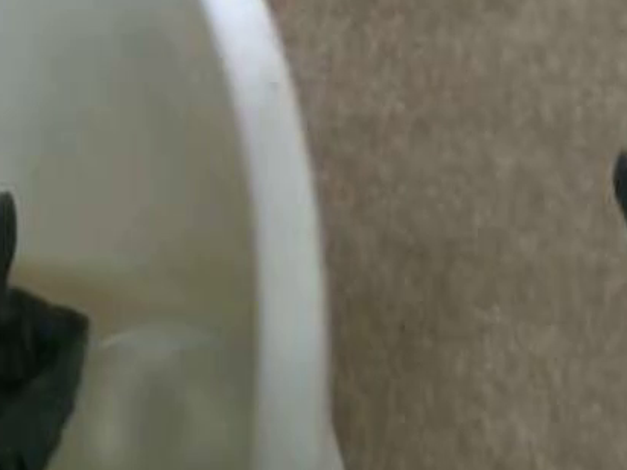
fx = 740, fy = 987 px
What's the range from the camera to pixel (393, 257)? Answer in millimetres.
386
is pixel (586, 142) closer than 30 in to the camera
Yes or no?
yes
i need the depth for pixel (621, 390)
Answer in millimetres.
354
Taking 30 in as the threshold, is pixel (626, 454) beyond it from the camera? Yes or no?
no
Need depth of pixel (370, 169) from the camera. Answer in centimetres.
40.1
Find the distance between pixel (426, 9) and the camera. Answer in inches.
16.6
